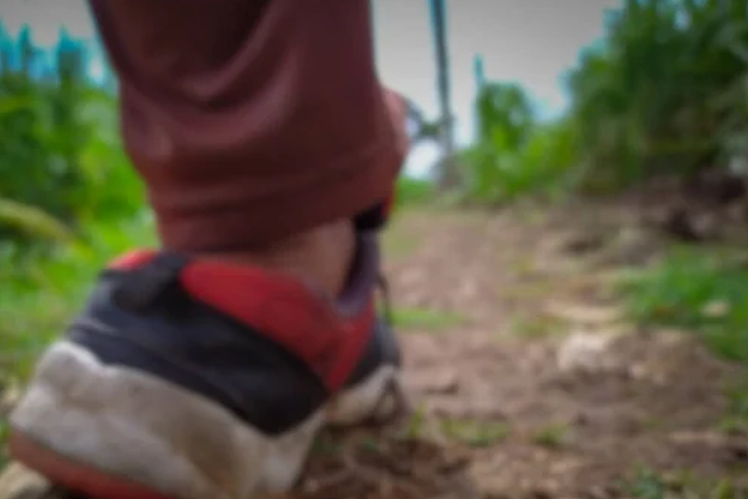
1. How far away from the viewer does the white rubber sole @ x=176, y=429 sit? Round it. Use a full sentence.
The camera depth at the white rubber sole @ x=176, y=429 is 40 cm.
2. For this image, determine the depth of the sneaker @ x=205, y=381. Round it. Use a full sentence.
The distance between the camera and the sneaker @ x=205, y=381 comes out to 41 cm.
